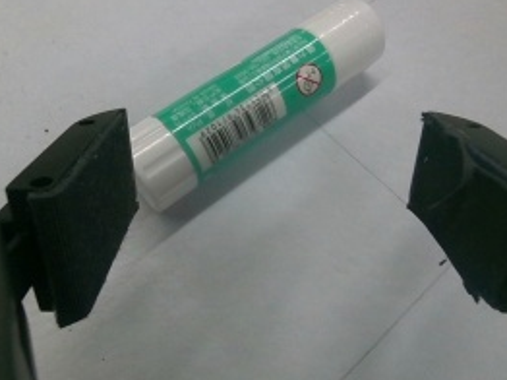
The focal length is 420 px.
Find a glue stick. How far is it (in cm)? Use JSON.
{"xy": [252, 105], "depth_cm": 12.5}
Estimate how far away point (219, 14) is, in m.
0.18
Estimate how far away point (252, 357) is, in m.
0.12
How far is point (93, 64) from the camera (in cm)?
16.2
